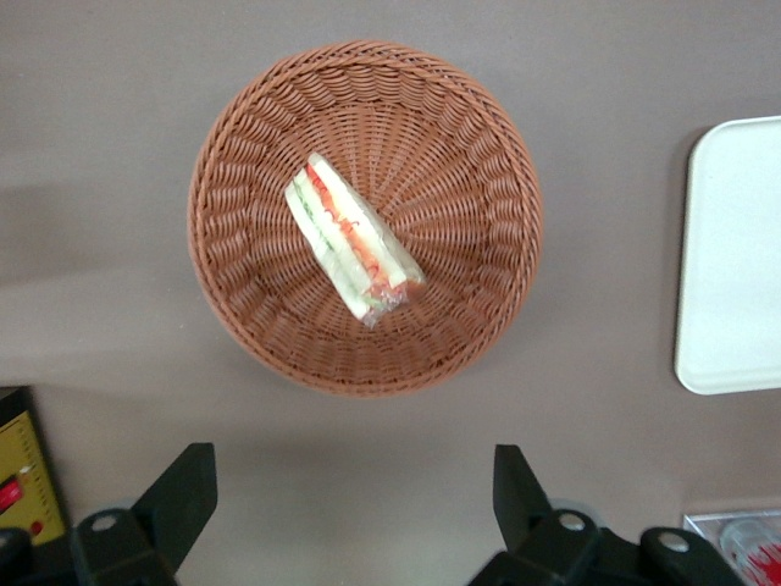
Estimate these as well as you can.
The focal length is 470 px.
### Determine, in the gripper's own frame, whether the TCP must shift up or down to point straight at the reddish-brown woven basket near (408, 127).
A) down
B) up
B

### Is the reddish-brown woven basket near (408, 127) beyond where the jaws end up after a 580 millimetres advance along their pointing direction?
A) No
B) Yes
A

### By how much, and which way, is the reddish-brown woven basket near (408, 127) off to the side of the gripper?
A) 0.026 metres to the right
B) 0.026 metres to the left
A

